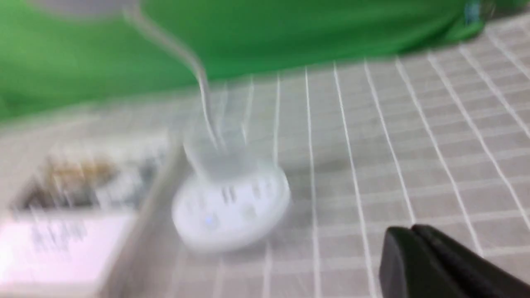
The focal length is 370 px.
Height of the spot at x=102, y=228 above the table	0.036 meters
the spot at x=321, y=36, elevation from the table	0.047 meters
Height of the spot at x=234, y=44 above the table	0.061 meters
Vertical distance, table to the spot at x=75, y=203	0.036 meters
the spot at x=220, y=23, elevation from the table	0.100 meters
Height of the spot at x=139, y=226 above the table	0.021 meters
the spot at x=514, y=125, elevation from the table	0.000 meters
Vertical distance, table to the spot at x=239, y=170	0.040 meters
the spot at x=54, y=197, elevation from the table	0.035 meters
